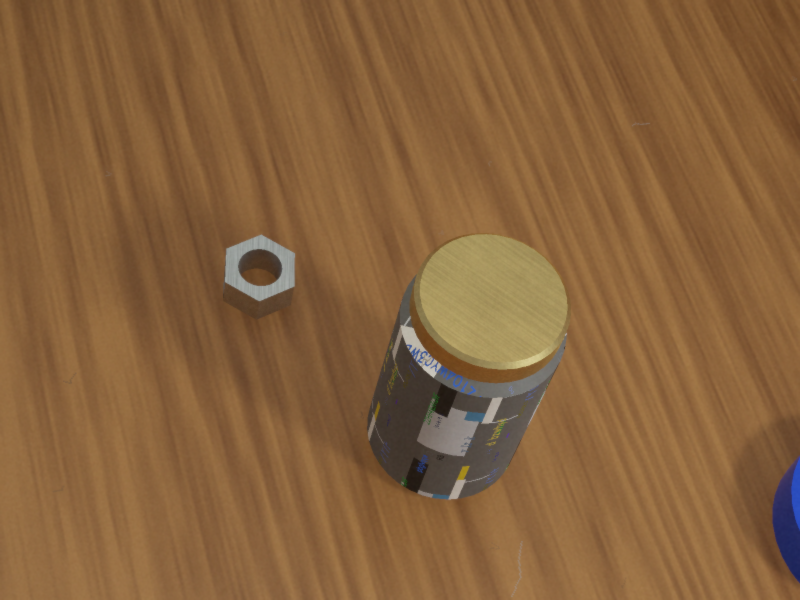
the nut @ [263, 259] observed depth (cm): 72.9
d(the nut @ [263, 259], the jar @ [467, 364]) (cm): 17.4
dist point [515, 287] to point [451, 464] (cm): 9.1
the jar @ [467, 364] distance from viewpoint (cm): 58.7
camera depth of point [203, 579] (cm): 65.0
direct distance point [109, 458]–point [203, 579] (cm): 6.9
